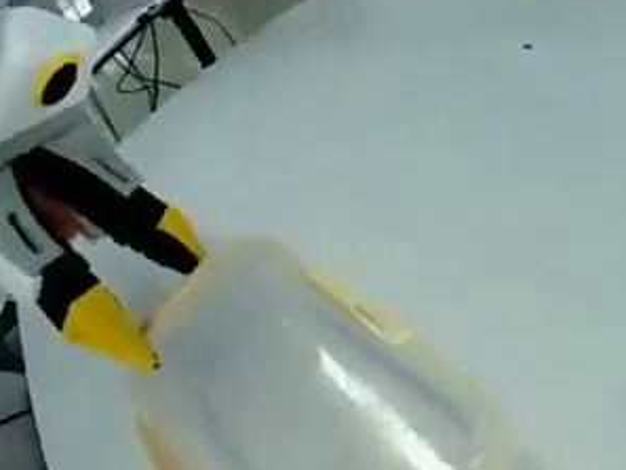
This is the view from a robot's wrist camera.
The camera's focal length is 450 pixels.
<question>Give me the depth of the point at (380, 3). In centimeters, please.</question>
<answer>~57.4 cm</answer>
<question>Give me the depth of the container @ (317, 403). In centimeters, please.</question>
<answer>~23.2 cm</answer>
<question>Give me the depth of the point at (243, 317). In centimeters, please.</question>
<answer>~29.7 cm</answer>
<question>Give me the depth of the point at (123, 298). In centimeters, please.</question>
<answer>~38.5 cm</answer>
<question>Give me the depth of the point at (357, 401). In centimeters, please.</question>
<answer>~22.1 cm</answer>
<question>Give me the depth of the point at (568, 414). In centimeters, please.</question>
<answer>~16.6 cm</answer>
